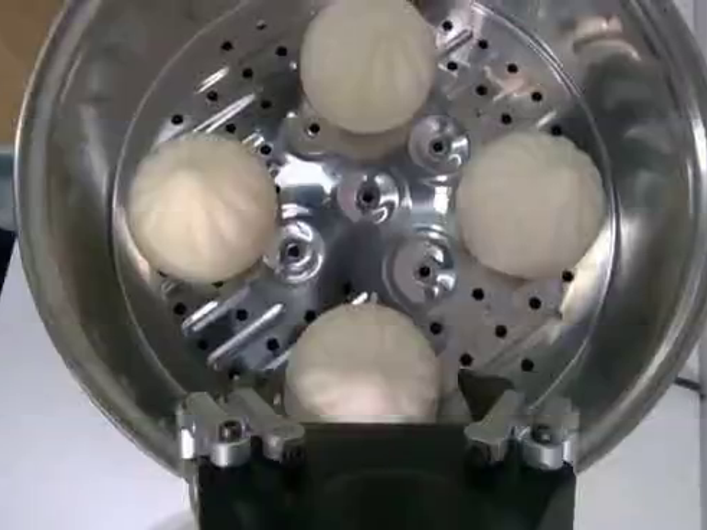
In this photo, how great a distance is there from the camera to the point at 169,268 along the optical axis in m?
0.232

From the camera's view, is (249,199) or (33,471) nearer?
(249,199)

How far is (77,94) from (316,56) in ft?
0.381

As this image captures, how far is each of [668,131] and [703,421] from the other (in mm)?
312

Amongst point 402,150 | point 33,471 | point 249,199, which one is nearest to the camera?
point 249,199

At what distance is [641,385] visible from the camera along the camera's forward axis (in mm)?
188

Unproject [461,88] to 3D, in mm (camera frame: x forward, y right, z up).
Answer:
(279, 63, 102)

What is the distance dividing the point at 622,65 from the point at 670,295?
0.110 meters

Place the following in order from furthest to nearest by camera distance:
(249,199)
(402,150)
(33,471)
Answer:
(33,471), (402,150), (249,199)

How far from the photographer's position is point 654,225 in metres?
0.219

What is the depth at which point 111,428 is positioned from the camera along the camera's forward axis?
0.381 m

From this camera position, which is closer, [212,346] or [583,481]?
[212,346]

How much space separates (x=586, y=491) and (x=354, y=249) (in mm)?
296

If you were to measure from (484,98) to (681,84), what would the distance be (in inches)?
3.87

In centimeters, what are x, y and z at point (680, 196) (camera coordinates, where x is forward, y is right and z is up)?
(20.4, 14.0, 2.9)

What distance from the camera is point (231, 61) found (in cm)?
28.3

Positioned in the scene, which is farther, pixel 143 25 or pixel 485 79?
pixel 485 79

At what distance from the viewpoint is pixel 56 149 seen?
209mm

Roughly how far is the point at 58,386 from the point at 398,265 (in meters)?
0.312

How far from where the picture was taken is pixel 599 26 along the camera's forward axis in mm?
229

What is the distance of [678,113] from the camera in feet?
0.665

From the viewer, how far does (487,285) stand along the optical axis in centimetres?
26.0

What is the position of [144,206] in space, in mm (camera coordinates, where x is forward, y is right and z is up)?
(223, -98, 27)
